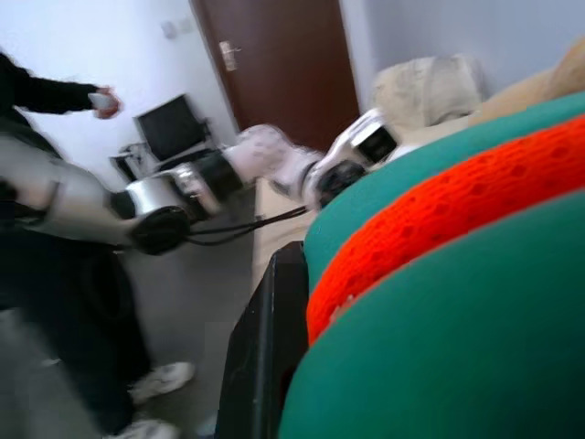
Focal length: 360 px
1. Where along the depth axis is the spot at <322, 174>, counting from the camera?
The camera is separated from the spot at <322, 174> by 14.8 in.
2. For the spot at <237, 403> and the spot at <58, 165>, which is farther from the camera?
Between the spot at <237, 403> and the spot at <58, 165>, the greater distance from the camera belongs to the spot at <58, 165>.
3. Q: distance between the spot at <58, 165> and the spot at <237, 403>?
The vector from the spot at <58, 165> to the spot at <237, 403> has a length of 13.6 in.
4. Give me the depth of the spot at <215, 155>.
Looking through the camera, the spot at <215, 155> is about 16.2 in away.
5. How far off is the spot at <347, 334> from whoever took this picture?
In this image, the depth of the spot at <347, 334> is roughly 2.1 in.
